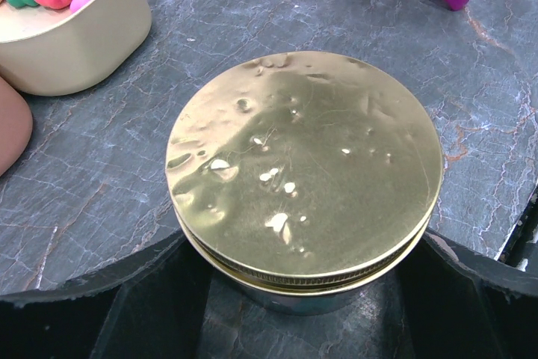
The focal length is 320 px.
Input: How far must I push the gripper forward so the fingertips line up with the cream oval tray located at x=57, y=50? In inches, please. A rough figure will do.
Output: 3 inches
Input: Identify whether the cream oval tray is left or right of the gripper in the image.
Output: left
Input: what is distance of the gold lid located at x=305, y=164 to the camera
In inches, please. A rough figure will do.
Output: 4 inches
